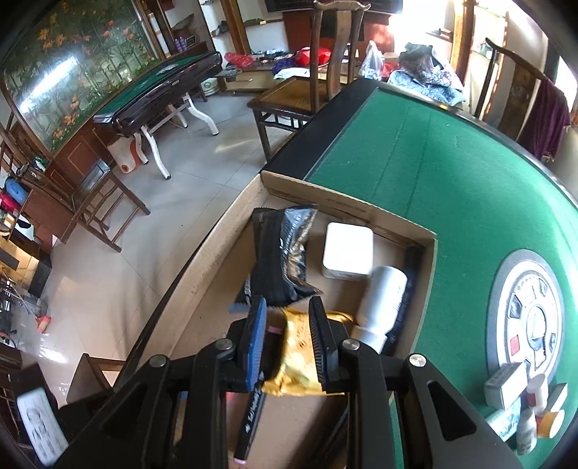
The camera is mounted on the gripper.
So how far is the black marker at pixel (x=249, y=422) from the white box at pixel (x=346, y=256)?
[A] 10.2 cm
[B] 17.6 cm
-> [B]
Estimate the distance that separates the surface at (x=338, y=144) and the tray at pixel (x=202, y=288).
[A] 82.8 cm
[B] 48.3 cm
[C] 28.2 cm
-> [C]
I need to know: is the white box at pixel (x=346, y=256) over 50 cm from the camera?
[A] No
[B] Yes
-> [A]
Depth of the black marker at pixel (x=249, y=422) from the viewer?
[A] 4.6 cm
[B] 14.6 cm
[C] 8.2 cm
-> [B]
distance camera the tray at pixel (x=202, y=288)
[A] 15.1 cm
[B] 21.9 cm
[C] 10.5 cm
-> [B]
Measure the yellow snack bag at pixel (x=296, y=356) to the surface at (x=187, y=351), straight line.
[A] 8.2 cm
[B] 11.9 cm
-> [B]
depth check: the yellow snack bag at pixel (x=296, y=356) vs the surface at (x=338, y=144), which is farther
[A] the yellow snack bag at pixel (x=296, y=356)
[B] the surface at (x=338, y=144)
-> [B]
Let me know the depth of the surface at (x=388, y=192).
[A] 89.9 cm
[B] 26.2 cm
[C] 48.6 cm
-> [B]
